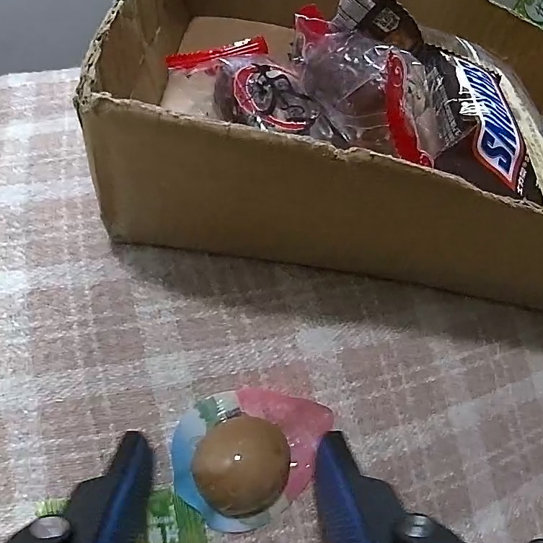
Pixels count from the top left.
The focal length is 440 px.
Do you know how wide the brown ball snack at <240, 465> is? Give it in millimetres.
27 millimetres
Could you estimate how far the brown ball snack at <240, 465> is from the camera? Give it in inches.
4.3 inches
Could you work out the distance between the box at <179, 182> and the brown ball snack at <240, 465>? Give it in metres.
0.075 metres
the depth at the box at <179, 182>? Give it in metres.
0.112 metres
